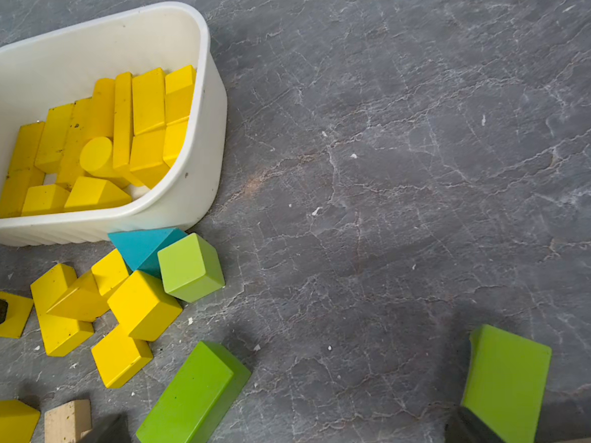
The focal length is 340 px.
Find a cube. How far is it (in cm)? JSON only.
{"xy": [191, 270], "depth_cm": 21.6}
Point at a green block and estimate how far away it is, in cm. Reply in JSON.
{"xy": [194, 402], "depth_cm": 19.3}
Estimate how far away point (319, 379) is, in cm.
20.4
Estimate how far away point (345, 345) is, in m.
0.207
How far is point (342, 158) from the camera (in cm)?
24.8
